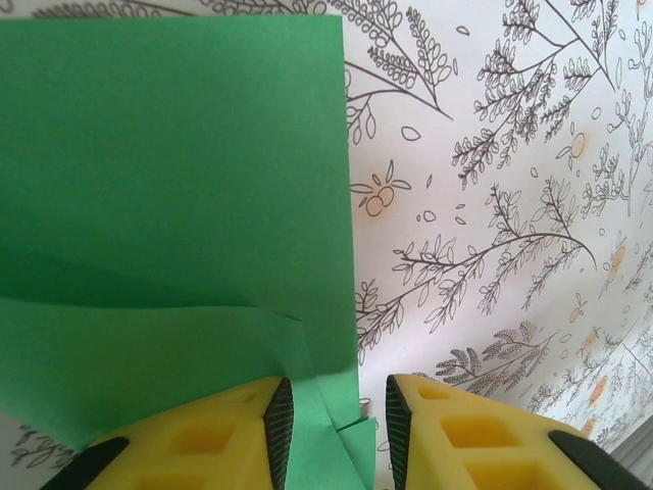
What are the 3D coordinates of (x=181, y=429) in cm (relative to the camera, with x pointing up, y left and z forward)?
(-3.2, 2.6, 6.8)

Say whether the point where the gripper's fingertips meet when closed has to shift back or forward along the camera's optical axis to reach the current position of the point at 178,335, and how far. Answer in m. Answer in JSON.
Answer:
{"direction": "back", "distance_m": 0.020}

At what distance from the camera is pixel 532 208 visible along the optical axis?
0.136 m

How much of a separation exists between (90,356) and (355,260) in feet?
0.186

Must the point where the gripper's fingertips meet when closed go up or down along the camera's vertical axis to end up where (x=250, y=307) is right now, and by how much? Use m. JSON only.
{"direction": "up", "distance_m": 0.022}

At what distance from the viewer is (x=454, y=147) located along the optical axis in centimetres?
10.4

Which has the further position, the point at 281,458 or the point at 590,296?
the point at 590,296

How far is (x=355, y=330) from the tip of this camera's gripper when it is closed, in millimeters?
15

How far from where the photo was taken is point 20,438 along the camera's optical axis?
0.210 ft

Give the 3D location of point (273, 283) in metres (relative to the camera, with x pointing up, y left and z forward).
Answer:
(-0.008, 0.012, 0.083)

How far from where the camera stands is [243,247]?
0.251ft

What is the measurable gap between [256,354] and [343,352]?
0.025 m

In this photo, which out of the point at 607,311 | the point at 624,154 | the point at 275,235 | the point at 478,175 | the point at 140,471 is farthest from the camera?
the point at 607,311

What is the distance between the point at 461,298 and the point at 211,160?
9.2 cm

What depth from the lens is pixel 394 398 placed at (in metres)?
0.081

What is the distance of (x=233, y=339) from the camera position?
3.16 inches

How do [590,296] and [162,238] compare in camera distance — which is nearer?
[162,238]

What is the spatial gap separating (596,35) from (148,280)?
151 millimetres

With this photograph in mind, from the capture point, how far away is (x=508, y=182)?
12.3cm

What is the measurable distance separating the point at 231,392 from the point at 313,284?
0.028 meters

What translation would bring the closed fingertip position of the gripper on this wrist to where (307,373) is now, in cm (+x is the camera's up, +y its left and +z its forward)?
(0.4, 0.7, 0.1)

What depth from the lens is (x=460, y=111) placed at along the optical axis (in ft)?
0.332

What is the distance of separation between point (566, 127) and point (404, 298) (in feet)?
0.277

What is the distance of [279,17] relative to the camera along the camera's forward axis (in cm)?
6.7

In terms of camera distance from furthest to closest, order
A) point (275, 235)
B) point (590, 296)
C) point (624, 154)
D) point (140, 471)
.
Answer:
point (590, 296) → point (624, 154) → point (275, 235) → point (140, 471)

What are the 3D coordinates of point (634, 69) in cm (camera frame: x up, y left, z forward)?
(6.7, -11.6, 15.0)

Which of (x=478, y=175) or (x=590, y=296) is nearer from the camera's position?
(x=478, y=175)
